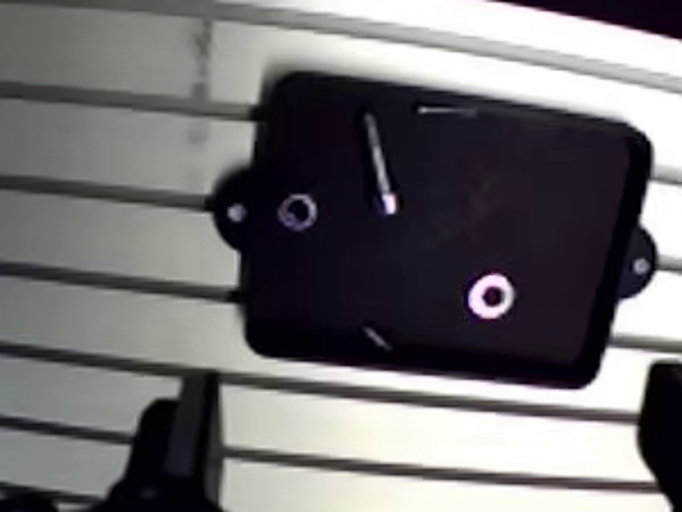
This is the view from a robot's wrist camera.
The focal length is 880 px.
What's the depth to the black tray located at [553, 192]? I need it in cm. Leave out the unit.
45.3
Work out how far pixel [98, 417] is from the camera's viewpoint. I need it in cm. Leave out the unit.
49.0
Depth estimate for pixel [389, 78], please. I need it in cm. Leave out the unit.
43.3
